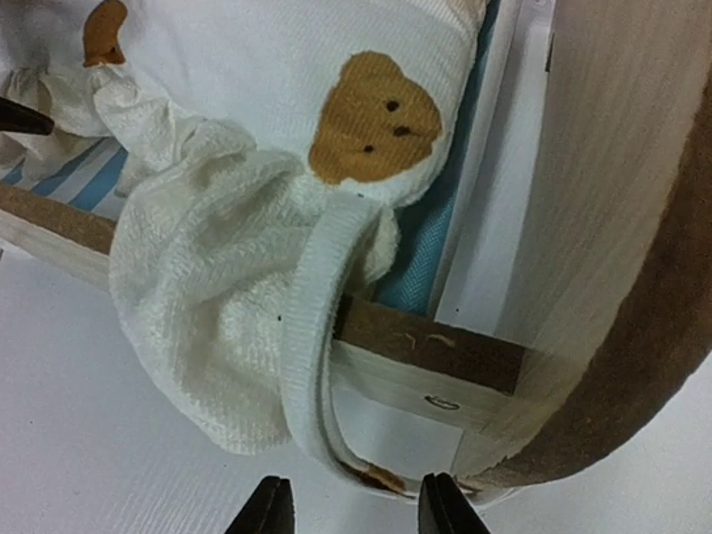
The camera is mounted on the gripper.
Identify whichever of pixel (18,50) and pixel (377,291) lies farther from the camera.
Pixel (18,50).
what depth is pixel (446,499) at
About 7.9 centimetres.
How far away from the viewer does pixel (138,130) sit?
About 15.0 centimetres.
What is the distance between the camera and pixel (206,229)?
About 10.9 centimetres.
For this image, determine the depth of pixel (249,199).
About 11.4 centimetres.
